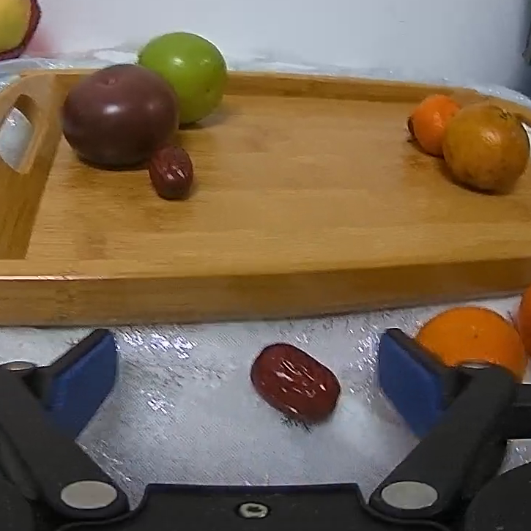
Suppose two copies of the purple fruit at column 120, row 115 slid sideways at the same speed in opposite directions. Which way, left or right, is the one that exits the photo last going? Right
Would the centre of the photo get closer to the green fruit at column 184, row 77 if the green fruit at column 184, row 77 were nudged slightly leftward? No
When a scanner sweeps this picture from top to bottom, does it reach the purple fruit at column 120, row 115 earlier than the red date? Yes
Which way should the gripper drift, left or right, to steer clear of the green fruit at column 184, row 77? Right
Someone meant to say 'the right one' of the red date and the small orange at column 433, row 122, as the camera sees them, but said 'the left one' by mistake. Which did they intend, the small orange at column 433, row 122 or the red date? The small orange
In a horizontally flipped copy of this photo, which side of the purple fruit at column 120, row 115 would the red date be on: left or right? Left
